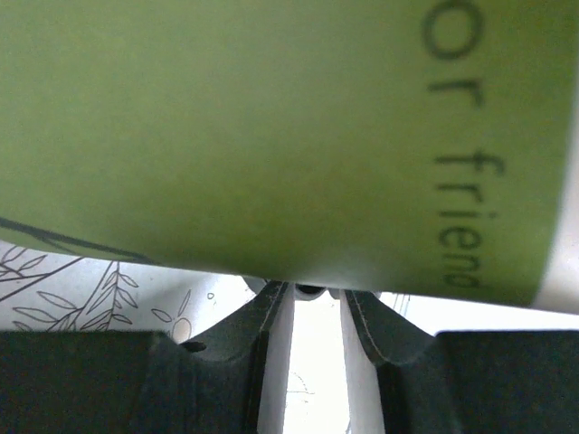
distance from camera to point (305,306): 227 millimeters
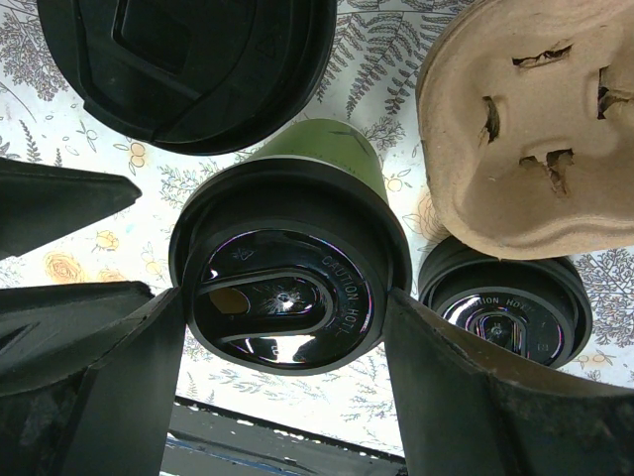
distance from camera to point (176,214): 284 millimeters
